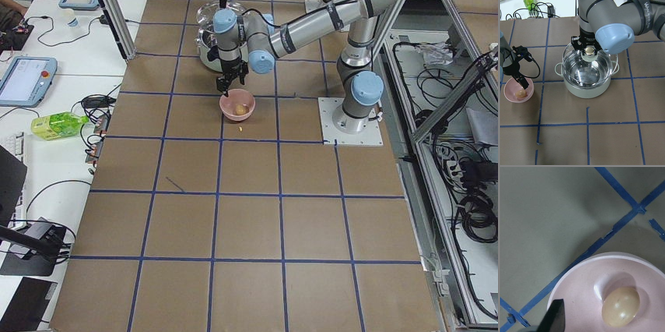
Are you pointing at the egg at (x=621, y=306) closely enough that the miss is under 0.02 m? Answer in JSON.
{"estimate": false}
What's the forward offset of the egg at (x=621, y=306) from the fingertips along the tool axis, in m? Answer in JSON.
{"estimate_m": 0.066}
